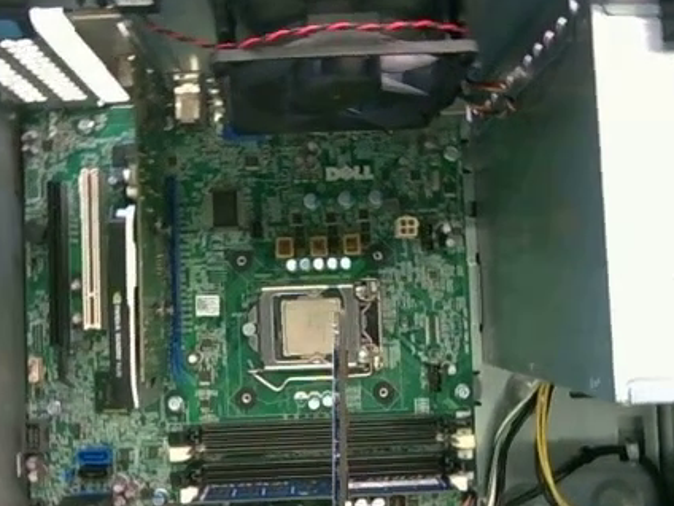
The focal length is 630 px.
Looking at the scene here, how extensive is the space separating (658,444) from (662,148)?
0.716 ft

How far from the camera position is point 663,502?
1.161ft

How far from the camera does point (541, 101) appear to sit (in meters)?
0.265

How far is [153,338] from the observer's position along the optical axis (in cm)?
28.4

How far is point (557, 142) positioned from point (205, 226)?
0.609 ft

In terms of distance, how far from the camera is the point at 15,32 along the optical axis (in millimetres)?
223

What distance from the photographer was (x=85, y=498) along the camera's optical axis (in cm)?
30.8

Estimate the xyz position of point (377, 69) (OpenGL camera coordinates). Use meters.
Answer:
(0.015, 0.069, -0.241)

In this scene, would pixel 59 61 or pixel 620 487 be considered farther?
pixel 620 487

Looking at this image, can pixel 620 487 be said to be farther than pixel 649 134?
Yes

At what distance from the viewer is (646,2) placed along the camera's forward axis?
8.63 inches

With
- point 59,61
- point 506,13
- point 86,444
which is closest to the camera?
point 506,13

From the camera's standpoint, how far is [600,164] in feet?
0.713

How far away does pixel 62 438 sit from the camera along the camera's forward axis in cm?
32.8

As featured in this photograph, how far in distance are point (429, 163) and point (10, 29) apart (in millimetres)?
218

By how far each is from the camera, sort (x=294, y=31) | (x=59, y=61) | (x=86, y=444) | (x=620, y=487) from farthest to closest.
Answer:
(x=620, y=487), (x=86, y=444), (x=59, y=61), (x=294, y=31)

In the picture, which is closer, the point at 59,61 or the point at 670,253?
the point at 670,253

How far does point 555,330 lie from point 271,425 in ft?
0.516

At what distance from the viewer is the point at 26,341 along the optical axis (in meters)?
0.334

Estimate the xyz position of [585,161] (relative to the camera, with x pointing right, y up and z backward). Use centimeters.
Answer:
(8.7, 3.2, -22.6)

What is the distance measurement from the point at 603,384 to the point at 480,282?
5.62 inches

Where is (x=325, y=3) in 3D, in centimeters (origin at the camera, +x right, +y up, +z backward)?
(-0.4, 8.3, -21.3)

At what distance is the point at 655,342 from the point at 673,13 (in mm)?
108
